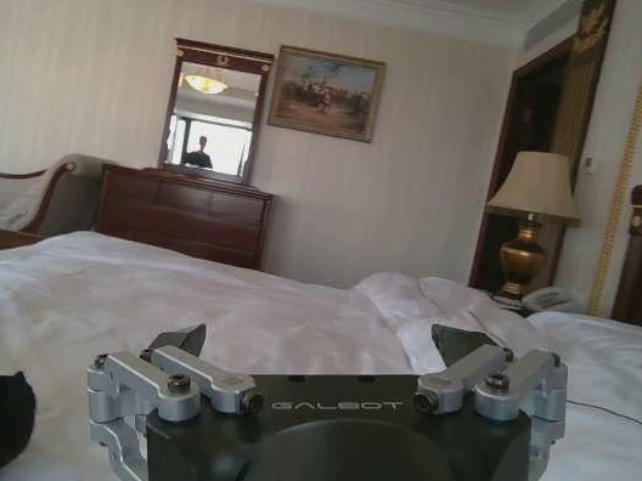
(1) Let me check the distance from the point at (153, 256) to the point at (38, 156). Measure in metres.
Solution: 2.77 meters
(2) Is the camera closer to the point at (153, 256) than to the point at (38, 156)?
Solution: yes
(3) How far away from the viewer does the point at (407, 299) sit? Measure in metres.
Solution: 1.40 meters
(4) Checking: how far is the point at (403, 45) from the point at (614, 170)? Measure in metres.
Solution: 1.92 meters
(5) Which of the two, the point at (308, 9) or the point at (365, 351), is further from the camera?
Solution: the point at (308, 9)
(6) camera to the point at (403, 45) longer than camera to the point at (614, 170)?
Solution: yes
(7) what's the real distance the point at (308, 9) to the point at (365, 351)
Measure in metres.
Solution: 3.19 meters
